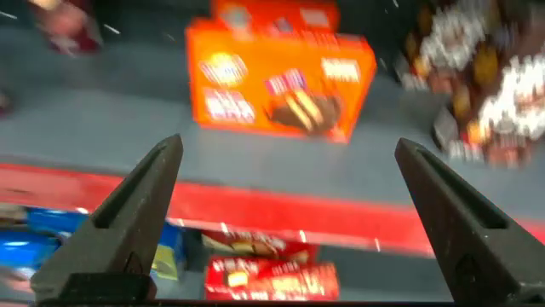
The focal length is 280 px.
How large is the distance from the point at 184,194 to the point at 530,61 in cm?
33.2

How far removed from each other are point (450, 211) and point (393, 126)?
29.5 centimetres

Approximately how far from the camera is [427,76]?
1.423 ft

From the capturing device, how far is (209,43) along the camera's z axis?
258 millimetres

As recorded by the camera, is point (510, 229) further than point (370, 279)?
No

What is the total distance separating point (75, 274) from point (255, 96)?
0.809ft

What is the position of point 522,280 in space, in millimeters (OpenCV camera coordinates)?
(57, 29, 63)

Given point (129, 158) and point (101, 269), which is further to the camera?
point (129, 158)

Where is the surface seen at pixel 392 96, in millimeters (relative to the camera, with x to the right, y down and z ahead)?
(181, -83, 417)

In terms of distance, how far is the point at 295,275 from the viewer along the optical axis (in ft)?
1.654

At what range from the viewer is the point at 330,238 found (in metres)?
0.266

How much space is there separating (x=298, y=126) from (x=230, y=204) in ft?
0.377

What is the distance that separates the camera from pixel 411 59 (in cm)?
42.8

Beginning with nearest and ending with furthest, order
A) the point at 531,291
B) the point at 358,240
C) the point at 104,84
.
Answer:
1. the point at 531,291
2. the point at 358,240
3. the point at 104,84

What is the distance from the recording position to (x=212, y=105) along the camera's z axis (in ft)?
0.983

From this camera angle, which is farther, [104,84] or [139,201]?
[104,84]

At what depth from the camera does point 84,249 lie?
6.8 centimetres

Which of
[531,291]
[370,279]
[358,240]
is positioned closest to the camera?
[531,291]

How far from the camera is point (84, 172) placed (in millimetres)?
257

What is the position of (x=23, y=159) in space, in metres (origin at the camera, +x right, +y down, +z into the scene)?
(-0.231, 0.007, 0.259)

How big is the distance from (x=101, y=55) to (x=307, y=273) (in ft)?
1.640

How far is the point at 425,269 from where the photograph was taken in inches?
25.19
